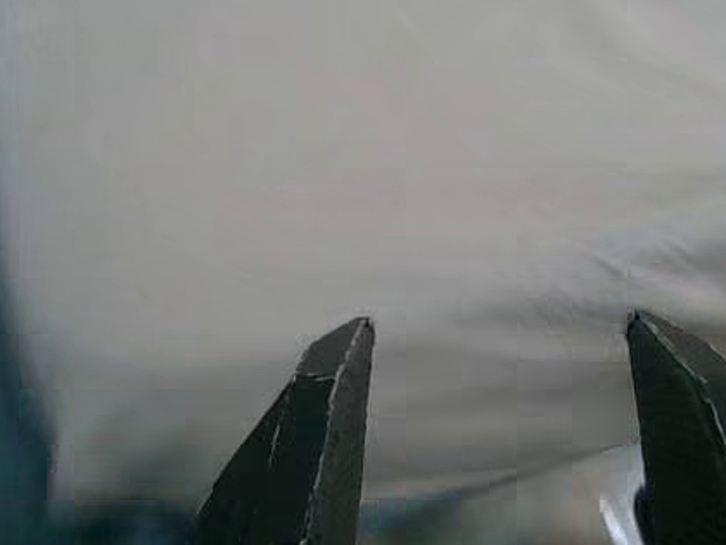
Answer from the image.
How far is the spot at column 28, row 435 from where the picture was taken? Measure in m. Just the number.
0.255
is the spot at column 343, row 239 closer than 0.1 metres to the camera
No
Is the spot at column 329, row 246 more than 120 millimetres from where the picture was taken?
Yes
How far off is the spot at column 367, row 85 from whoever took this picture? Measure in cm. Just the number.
28.1
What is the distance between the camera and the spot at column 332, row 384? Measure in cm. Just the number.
9.2
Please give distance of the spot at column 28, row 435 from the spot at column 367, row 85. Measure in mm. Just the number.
179
